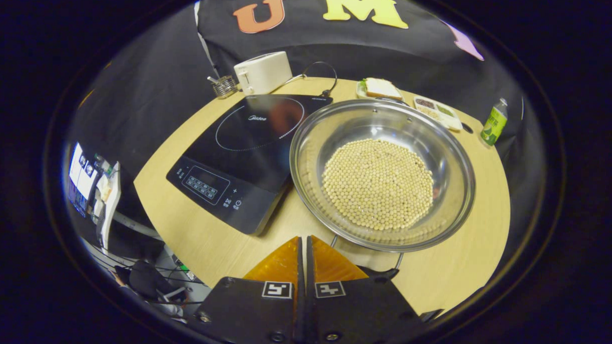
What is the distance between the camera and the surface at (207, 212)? around 0.24 m
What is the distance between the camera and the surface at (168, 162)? around 0.34 m
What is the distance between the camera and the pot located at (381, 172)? around 0.24 m
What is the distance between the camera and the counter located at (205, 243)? around 0.20 m
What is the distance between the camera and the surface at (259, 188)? around 0.20 m
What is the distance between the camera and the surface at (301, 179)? around 0.20 m
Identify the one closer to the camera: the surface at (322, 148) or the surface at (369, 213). the surface at (369, 213)
